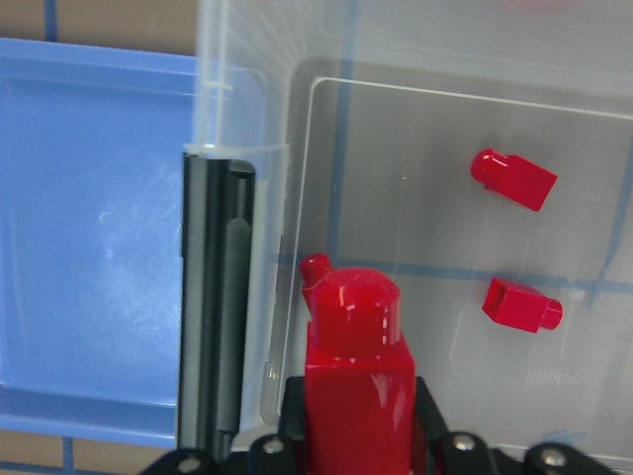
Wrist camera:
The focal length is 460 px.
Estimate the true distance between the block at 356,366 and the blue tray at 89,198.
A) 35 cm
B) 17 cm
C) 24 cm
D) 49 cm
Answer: A
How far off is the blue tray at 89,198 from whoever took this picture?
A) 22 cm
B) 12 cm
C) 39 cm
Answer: C
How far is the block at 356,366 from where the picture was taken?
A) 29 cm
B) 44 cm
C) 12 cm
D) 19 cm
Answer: C
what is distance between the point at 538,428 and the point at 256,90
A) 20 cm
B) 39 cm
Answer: B
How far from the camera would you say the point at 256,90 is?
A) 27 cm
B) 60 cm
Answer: A
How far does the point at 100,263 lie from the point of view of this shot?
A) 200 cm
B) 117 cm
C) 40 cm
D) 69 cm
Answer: C
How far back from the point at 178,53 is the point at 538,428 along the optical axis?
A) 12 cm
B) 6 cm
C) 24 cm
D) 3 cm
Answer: B
